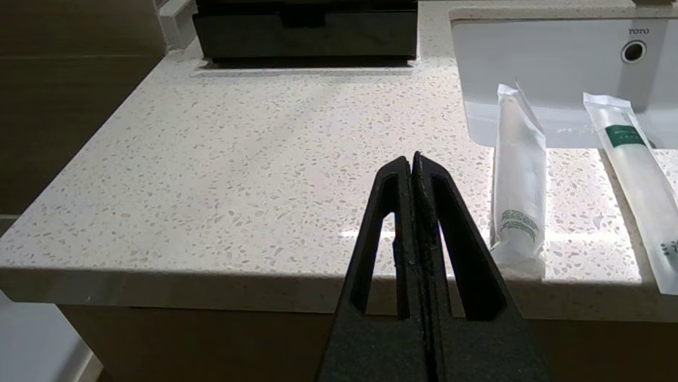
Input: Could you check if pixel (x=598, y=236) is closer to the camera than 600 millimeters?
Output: Yep
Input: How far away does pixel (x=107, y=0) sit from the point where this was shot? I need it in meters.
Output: ~0.505 meters
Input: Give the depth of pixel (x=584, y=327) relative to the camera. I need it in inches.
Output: ~11.4 inches
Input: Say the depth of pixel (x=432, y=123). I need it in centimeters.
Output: ~39.1 centimeters
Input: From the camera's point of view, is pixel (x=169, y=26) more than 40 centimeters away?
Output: Yep
